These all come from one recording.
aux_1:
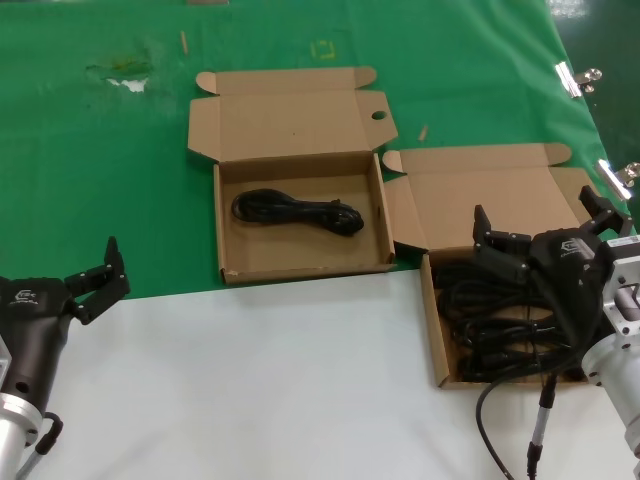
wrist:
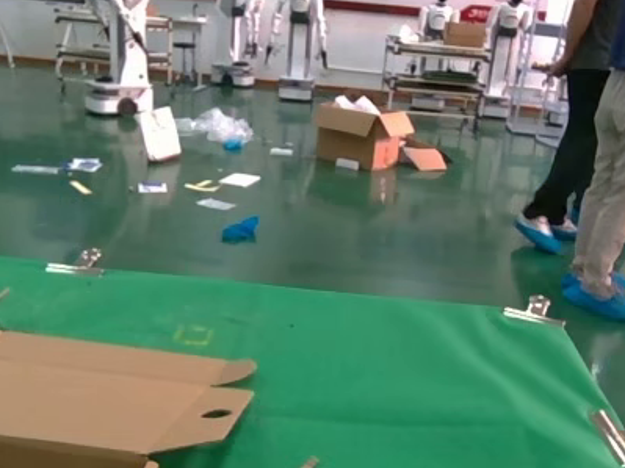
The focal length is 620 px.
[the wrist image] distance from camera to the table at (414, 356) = 0.66 m
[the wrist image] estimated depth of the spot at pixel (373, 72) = 6.46 m
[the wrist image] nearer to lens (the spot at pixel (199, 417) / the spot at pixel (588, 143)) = the spot at pixel (199, 417)
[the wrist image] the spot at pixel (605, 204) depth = 2.35 m
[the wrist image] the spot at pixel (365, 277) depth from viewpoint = 2.76 m
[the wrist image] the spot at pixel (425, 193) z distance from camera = 4.03 m
